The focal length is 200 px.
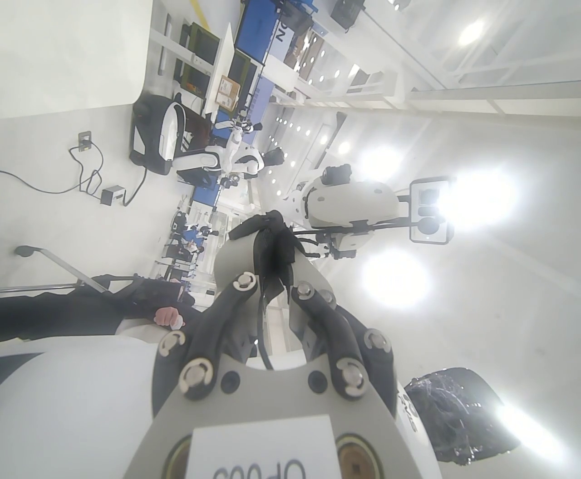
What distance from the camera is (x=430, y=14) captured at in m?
3.982

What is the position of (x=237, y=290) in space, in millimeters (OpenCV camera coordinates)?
(-19, 24, 92)

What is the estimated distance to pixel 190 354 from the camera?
67 mm

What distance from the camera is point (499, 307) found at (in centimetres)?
285.9

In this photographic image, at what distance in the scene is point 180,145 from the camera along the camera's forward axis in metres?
2.221

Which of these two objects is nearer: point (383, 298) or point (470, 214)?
point (470, 214)

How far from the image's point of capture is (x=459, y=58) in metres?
4.148

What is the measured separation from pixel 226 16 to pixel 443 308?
20.230 ft

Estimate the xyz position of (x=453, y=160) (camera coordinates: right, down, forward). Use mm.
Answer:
(3307, -1479, 3849)

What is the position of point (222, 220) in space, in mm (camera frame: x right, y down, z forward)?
(-1934, -602, 6815)

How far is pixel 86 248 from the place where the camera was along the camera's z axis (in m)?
1.781

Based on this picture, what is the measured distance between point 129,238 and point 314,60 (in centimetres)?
678.6

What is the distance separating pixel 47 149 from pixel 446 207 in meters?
1.736

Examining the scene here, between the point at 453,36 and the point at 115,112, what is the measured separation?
616.7 cm

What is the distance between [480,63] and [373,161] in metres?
2.341

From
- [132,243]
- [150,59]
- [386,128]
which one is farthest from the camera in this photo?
[386,128]

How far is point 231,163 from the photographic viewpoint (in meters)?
2.126

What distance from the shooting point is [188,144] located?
8.901 feet

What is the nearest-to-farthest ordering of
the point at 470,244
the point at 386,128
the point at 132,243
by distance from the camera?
1. the point at 132,243
2. the point at 470,244
3. the point at 386,128

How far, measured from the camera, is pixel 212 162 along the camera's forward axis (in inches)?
88.33

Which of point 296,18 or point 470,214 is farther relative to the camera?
point 296,18

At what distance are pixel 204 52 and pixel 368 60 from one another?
14.108 feet

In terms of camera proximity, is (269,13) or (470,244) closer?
(470,244)
